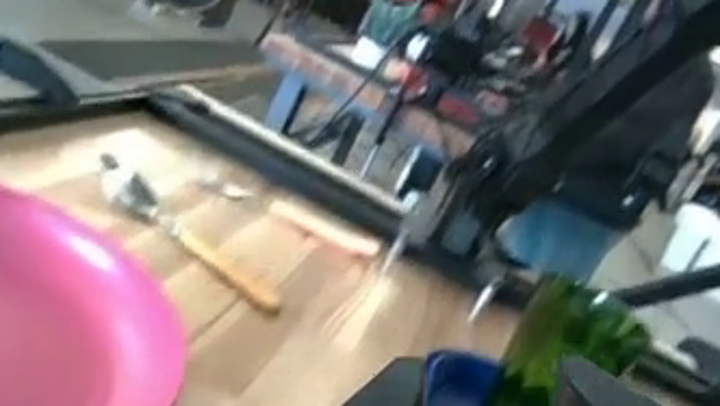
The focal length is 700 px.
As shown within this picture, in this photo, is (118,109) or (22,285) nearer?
(22,285)

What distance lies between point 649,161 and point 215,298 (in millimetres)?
1284

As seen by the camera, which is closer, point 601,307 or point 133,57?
point 601,307

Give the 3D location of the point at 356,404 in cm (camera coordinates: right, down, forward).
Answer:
(0.0, 2.5, 8.5)

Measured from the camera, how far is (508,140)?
720 mm

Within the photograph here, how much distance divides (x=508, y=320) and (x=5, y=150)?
0.476 m

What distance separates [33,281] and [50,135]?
0.253m

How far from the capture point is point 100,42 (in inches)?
165.91

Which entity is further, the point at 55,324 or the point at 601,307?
the point at 601,307

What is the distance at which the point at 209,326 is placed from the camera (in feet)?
1.523

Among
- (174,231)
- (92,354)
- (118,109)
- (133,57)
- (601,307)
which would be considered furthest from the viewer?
(133,57)

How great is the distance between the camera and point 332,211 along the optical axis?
2.527 feet

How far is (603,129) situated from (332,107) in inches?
47.71

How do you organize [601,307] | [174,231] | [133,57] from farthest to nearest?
[133,57] → [174,231] → [601,307]

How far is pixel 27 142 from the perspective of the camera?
593 mm

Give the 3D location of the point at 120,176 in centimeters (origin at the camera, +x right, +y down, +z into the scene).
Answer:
(-18.4, -1.9, 57.1)

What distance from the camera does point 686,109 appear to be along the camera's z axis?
1472 mm

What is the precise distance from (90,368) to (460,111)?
155.6cm

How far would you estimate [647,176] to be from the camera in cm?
155.0

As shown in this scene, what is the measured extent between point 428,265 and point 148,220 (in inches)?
12.06

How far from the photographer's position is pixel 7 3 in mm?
4128

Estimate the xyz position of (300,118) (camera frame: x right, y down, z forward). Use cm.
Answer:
(-15.1, -21.7, 189.8)

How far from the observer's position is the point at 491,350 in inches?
24.61
